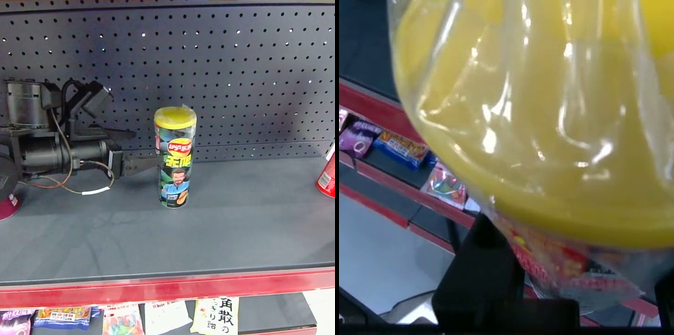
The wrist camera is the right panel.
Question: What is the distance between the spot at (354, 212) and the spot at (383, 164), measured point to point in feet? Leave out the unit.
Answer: 2

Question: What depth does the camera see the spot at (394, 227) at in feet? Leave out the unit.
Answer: 4

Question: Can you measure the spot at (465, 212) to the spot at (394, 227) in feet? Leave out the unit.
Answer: 2

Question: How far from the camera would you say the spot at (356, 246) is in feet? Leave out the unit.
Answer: 4

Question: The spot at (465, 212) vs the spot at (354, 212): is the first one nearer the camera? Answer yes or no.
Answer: Yes

